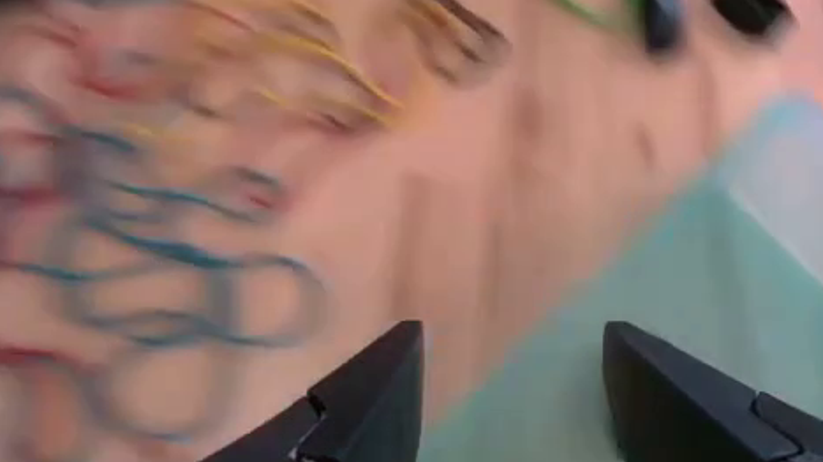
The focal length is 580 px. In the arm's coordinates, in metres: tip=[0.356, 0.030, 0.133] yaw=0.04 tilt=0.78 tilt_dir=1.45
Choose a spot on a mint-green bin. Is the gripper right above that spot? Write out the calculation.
Mint-green bin: at (795, 274)
Where the gripper would land: (446, 433)
Error right in the image ≈ 0.186 m
Error up in the image ≈ 0.085 m
Image right, in the arm's axes = (cos(yaw), sin(yaw)) = (cos(0.04), sin(0.04)) = (0.999, 0.040)
Image up, in the arm's axes = (-sin(yaw), cos(yaw)) = (-0.040, 0.999)
Move = error right * image right + error up * image up = 0.186 * (0.999, 0.040) + 0.085 * (-0.040, 0.999) = (0.182, 0.092) m
Goal = tip + move = (0.356, 0.030) + (0.182, 0.092) = (0.538, 0.122) m
Distance to move = sqrt(0.182^2 + 0.092^2) = 0.204 m
Lined up (within 0.02 m)? 0.204 >= 0.02, so no
